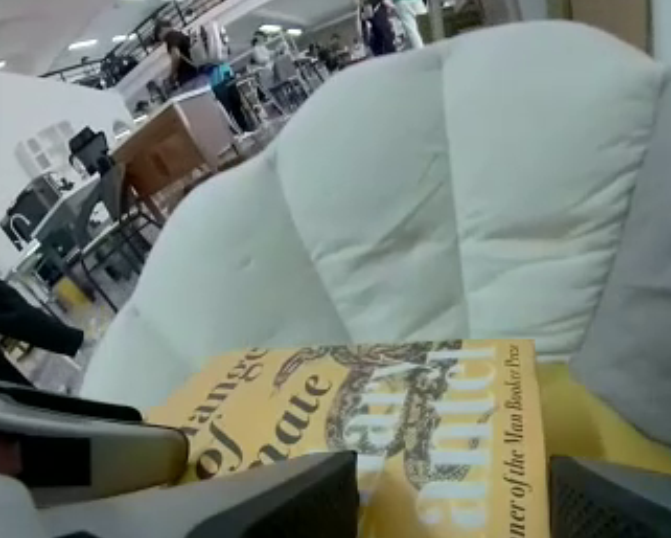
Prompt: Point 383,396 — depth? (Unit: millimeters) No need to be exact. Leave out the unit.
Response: 120

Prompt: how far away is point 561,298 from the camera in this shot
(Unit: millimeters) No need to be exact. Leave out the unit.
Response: 236

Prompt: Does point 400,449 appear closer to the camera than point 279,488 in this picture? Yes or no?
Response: No

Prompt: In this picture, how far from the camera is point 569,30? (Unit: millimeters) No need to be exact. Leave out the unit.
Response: 226

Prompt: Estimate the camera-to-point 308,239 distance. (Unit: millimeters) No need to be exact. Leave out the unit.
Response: 388

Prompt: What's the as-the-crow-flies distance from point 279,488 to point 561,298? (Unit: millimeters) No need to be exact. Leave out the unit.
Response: 277

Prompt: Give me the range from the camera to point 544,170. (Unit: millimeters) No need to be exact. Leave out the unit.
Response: 234

